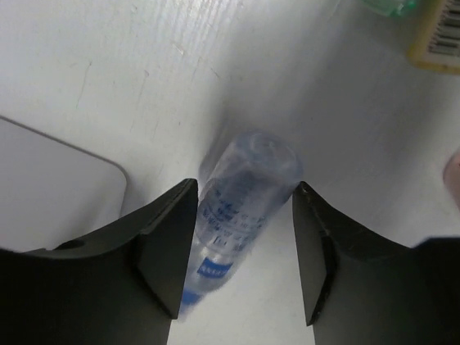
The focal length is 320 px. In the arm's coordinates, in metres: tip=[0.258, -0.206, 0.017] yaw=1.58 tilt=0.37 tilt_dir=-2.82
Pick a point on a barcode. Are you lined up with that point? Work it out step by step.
Barcode: pixel (459, 20)
Where the gripper would land: (244, 187)
Offset right in the picture ≈ 0.069 m
Offset up in the picture ≈ 0.074 m
Picture right, in the arm's axes = (cos(yaw), sin(yaw)) = (cos(1.58), sin(1.58)) = (-0.009, 1.000)
Picture up, in the arm's axes = (-sin(yaw), cos(yaw)) = (-1.000, -0.009)
Move = offset right × picture right + offset up × picture up = 0.069 × (-0.009, 1.000) + 0.074 × (-1.000, -0.009) = (-0.075, 0.068) m
Target = tip + move = (0.258, -0.206) + (-0.075, 0.068) = (0.183, -0.138) m
Length of the move = √((-0.075)² + 0.068²) = 0.101 m
Lined up (within 0.02 m)? 0.101 ≥ 0.02, so no
